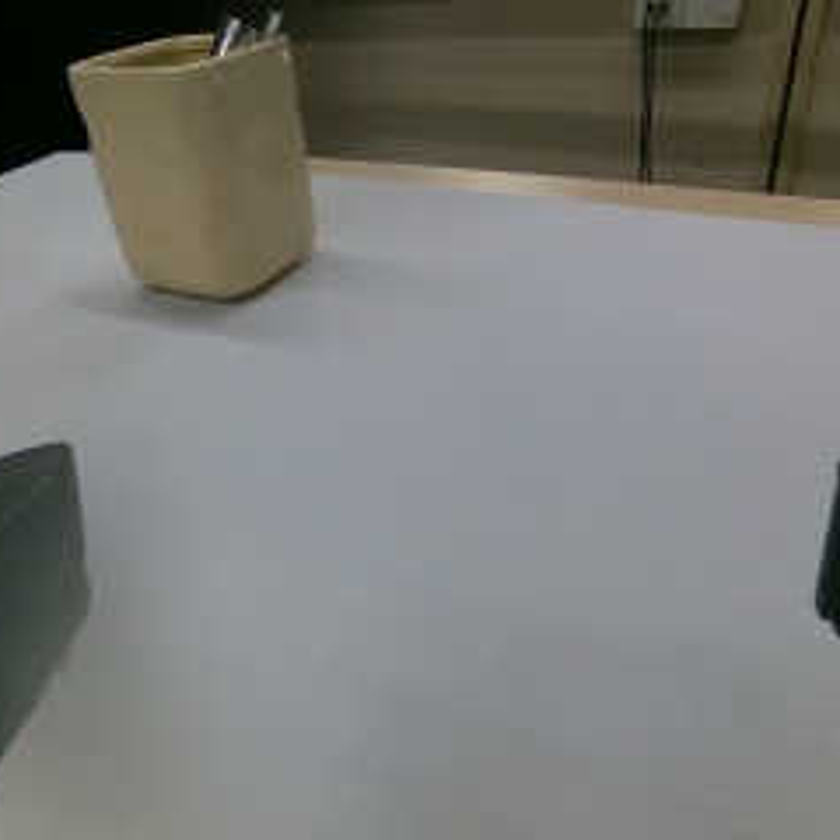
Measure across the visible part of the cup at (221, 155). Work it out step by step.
Physical span: about 9.7 cm
Edge pixels: (106, 191), (304, 131)
Span in the image = sqrt((304 - 106)^2 + (191 - 131)^2) = 207 px
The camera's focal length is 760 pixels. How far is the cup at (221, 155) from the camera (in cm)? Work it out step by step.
Depth = focal length * physical span / span in the image = 760 * 9.7 / 207 = 35.6 cm
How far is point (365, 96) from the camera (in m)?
1.643
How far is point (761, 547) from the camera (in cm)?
20.6
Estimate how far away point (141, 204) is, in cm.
35.3
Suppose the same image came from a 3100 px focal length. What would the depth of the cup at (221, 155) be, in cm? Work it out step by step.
Depth = focal length * physical span / span in the image = 3100 * 9.7 / 207 = 145.3 cm
